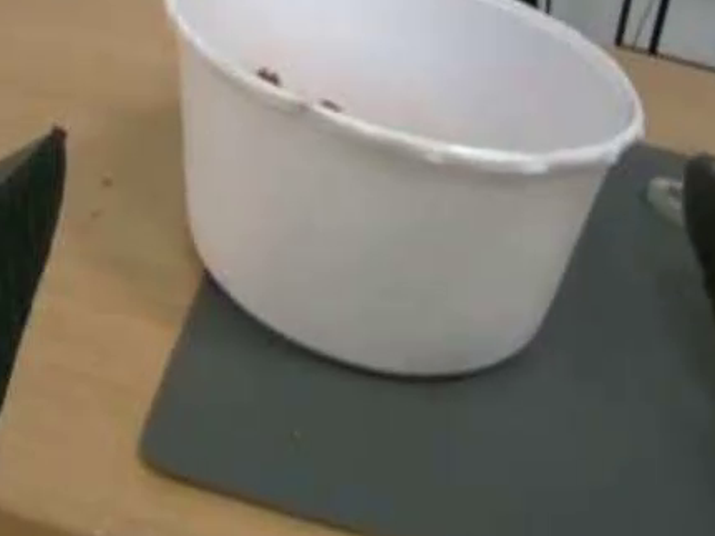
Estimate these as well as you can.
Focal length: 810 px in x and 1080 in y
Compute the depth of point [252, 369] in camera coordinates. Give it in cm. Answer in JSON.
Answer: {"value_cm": 33.2}
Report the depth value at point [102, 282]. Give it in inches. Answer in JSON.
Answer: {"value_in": 14.1}
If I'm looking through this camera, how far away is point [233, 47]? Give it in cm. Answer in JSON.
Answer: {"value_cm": 44.1}
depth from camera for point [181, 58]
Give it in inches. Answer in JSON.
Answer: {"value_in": 13.1}
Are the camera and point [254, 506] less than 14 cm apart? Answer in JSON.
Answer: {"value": false}
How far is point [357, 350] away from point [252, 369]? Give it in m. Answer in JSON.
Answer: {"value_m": 0.044}
